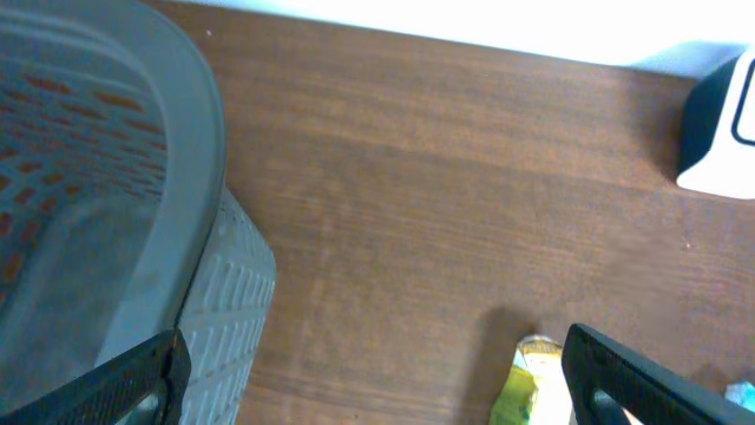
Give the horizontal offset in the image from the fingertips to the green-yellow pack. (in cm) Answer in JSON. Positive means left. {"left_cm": -13.1}
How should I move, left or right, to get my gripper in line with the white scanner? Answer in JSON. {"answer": "right"}
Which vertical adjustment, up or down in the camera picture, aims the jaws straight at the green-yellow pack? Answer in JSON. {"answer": "down"}
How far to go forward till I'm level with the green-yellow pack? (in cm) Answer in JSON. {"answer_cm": 16.6}
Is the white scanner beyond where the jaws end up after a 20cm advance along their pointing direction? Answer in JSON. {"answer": true}
